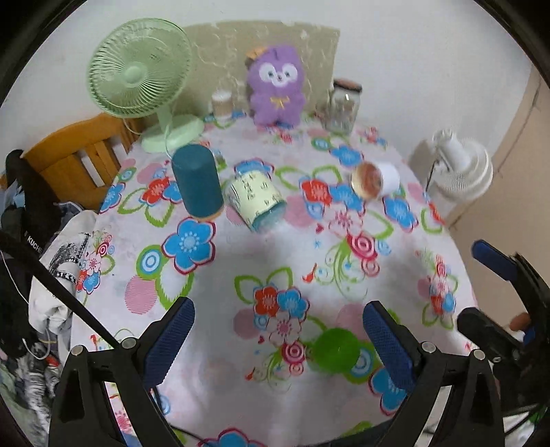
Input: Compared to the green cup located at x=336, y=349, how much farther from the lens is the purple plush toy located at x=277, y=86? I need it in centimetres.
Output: approximately 21.3 cm
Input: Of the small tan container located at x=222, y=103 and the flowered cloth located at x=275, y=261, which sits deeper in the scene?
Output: the small tan container
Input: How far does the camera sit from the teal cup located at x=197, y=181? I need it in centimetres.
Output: approximately 24.5 cm
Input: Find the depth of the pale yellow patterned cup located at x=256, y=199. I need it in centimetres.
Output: approximately 26.0 cm
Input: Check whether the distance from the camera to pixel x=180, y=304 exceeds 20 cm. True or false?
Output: false
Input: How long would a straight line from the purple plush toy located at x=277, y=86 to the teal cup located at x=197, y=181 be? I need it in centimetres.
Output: approximately 33.6 cm
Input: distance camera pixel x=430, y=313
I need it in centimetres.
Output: approximately 24.6 cm
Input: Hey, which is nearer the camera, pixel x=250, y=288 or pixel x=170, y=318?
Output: pixel x=170, y=318
